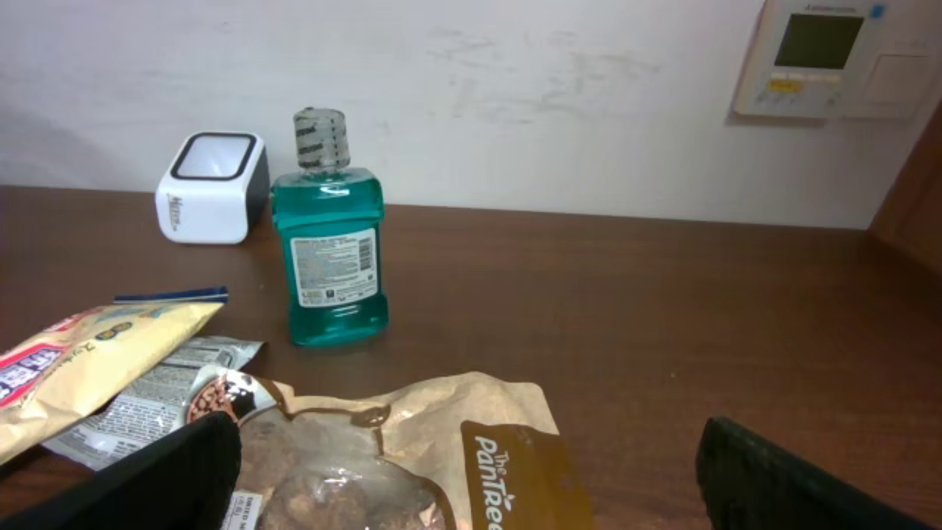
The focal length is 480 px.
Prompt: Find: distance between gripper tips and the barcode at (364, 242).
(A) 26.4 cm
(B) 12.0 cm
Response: A

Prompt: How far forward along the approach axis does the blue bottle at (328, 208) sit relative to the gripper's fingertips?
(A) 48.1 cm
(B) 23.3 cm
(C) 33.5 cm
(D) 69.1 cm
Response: B

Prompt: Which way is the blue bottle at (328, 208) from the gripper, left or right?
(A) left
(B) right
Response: A

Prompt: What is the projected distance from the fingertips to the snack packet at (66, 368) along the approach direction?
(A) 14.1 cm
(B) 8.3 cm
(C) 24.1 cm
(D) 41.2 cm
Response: A

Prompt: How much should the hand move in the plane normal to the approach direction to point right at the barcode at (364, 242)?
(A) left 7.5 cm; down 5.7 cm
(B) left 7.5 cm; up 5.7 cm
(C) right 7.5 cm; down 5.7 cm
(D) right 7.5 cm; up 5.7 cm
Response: A

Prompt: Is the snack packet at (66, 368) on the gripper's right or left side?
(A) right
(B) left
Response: B

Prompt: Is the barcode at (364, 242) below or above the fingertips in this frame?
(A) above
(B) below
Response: A

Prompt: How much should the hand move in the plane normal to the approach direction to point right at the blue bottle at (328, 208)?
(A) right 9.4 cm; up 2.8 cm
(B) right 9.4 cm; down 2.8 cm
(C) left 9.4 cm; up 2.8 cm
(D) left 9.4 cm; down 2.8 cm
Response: D

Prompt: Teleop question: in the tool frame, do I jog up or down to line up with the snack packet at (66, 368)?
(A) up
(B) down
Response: B

